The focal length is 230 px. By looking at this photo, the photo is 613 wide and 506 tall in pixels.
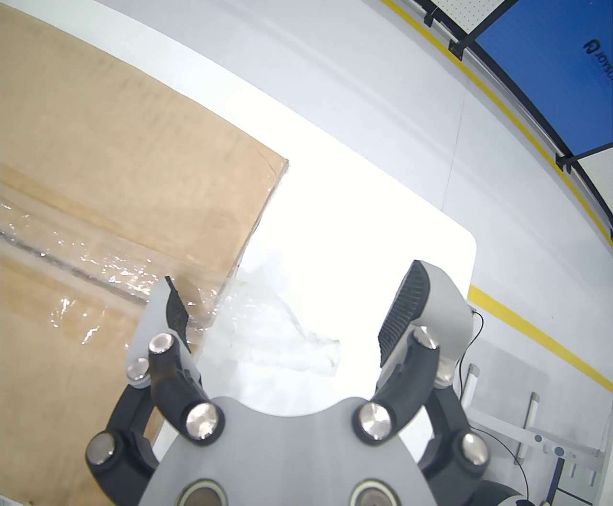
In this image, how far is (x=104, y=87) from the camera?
125 mm

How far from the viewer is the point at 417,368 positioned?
6.8 cm

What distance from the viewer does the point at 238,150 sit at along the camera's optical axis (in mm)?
148

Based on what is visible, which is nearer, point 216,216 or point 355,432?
point 355,432

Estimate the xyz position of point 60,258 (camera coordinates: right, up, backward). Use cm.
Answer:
(-12.1, -0.2, -11.0)

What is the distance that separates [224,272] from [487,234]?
1.839 m

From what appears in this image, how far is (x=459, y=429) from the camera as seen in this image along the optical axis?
65 mm

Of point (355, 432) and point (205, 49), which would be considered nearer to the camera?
point (355, 432)

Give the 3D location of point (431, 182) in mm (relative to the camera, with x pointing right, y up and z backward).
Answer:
(776, 414, -1339)

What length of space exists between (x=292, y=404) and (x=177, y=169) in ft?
0.987

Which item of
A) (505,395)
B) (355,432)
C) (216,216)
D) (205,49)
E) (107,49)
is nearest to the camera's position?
(355,432)

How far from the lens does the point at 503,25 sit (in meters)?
1.316

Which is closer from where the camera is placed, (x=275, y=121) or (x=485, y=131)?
(x=275, y=121)

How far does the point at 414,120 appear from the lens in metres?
1.362

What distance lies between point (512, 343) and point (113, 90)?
2083 millimetres

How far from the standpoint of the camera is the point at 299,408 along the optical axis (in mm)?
300

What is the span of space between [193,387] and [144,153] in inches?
5.09

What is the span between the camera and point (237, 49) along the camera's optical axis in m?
1.054

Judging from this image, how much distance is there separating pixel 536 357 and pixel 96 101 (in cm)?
239.5

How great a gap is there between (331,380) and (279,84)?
1284mm

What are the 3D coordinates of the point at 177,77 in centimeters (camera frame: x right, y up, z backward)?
(-16.7, 23.9, -29.7)

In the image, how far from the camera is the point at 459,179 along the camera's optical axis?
56.20 inches

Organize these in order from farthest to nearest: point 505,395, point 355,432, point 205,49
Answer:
point 505,395, point 205,49, point 355,432
